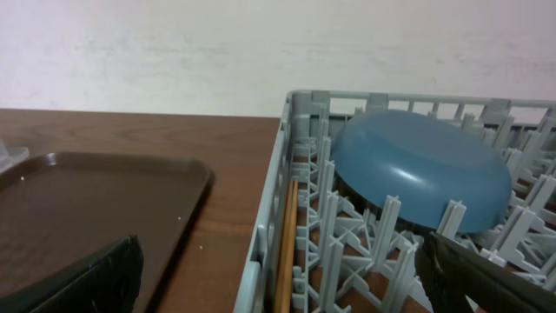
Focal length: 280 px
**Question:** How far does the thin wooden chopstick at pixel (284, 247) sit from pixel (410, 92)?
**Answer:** Approx. 0.446 m

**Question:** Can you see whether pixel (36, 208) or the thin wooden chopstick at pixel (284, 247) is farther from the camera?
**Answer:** Pixel (36, 208)

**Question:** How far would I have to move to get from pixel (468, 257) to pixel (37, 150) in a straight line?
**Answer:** Approx. 0.624 m

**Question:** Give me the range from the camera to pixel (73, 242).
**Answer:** Approx. 0.311 m

